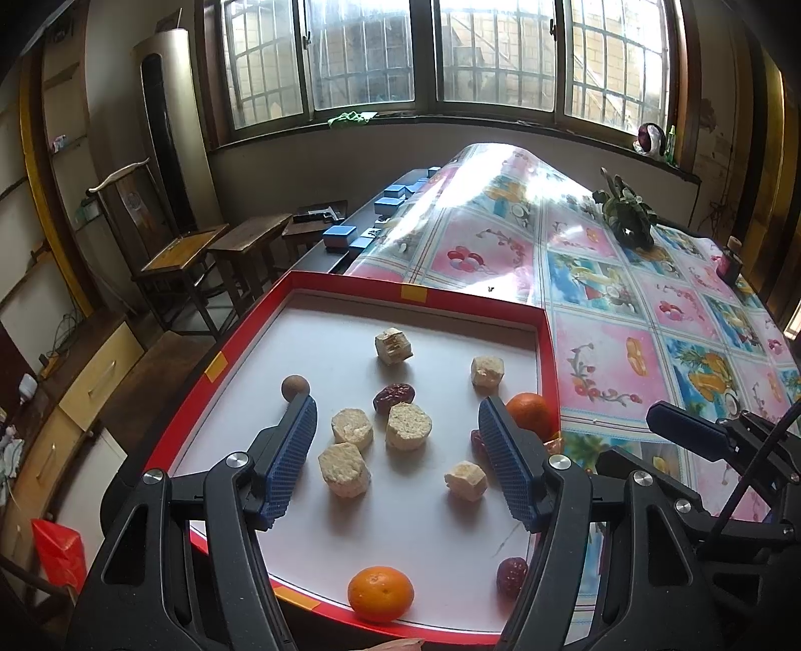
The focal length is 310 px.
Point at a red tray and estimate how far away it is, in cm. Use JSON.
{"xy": [411, 292], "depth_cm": 29.2}
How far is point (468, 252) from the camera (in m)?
0.38
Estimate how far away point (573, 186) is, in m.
0.54
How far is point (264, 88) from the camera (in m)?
1.37
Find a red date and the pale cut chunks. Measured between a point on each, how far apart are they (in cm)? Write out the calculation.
Red date: pixel (394, 397), depth ≈ 21.0 cm
Pale cut chunks: pixel (408, 426), depth ≈ 19.1 cm
Offset across the image ≈ 1.8 cm
Depth offset = 21.0 − 19.1 = 1.9 cm
Total distance = √(offset across the image² + depth offset²) = √(1.8² + 1.9²) = 2.6 cm
